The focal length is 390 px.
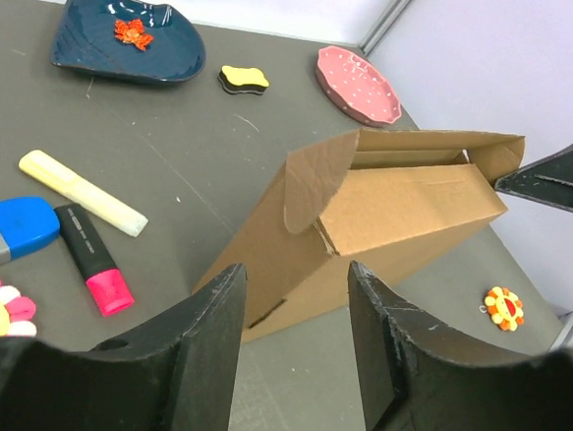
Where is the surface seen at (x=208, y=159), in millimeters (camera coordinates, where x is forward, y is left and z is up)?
(465, 93, 66)

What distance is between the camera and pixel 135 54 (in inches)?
19.11

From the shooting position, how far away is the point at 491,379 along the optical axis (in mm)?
44

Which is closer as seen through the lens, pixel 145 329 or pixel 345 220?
pixel 145 329

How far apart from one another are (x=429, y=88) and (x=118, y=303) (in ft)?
2.588

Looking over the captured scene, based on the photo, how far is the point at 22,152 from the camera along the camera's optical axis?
35.4 cm

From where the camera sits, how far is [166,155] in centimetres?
43.6

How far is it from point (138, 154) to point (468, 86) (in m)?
0.682

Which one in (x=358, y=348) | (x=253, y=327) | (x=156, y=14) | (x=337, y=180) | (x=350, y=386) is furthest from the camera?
(x=156, y=14)

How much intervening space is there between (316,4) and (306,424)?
720mm

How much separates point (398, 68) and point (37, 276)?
84.4cm

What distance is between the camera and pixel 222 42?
614mm

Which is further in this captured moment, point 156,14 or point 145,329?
point 156,14

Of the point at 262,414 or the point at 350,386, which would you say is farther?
the point at 350,386

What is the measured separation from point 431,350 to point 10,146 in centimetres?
40.8

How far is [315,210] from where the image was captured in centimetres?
22.0

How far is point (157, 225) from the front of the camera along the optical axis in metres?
0.383

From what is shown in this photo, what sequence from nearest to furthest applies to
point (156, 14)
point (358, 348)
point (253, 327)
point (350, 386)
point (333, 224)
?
point (358, 348), point (333, 224), point (253, 327), point (350, 386), point (156, 14)

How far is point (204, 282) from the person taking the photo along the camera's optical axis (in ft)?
1.148

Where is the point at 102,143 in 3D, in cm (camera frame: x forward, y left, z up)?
(40.2, 19.1, 7.5)

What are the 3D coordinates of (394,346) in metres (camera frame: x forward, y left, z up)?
(0.078, -0.022, -0.027)

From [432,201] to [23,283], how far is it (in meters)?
0.327

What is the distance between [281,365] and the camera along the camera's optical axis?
0.370 m
